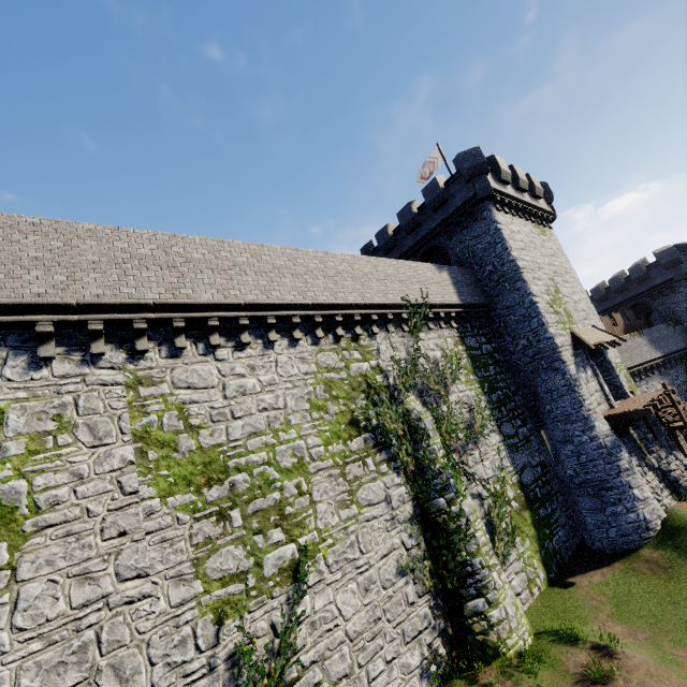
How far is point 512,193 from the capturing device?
22938mm

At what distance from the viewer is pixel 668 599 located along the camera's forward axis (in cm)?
1304

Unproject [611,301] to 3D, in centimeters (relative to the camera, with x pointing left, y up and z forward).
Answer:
(-3043, 482, 3903)

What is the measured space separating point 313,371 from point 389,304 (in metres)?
5.30

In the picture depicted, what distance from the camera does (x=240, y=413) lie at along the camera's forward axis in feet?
34.4

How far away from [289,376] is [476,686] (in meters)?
10.9

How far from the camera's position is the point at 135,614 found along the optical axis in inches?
295

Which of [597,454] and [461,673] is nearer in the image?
[461,673]

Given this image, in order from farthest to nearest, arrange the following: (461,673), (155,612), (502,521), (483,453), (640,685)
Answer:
(483,453) > (502,521) > (461,673) > (640,685) > (155,612)

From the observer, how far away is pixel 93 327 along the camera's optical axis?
8.83 m

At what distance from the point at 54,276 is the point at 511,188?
25.3 metres

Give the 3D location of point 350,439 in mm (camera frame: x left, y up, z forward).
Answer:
(-252, -3466, 12391)

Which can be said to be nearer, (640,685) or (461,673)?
(640,685)

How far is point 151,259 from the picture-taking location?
10.3 m

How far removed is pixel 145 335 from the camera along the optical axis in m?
9.67

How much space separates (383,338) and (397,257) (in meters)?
12.7

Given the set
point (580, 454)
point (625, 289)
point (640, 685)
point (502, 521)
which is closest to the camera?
point (640, 685)

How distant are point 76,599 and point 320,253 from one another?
41.2ft

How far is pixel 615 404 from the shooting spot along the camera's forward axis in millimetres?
19547

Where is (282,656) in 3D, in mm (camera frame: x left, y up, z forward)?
(1510, -7793, 8555)

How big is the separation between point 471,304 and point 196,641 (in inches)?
738

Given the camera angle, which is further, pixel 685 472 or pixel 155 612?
pixel 685 472

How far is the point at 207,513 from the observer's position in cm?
899
